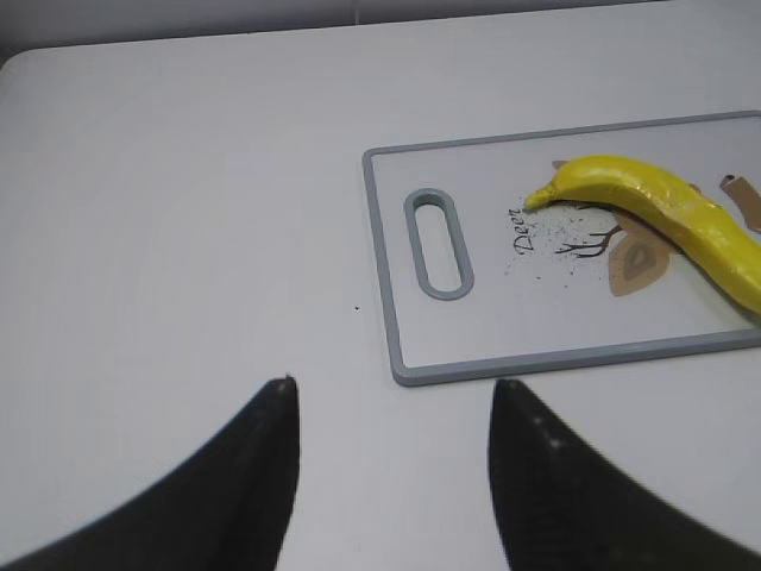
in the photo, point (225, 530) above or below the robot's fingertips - Below
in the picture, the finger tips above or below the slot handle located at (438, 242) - Below
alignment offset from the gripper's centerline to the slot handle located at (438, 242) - Right by 4 cm and down by 6 cm
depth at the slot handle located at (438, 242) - 42 cm
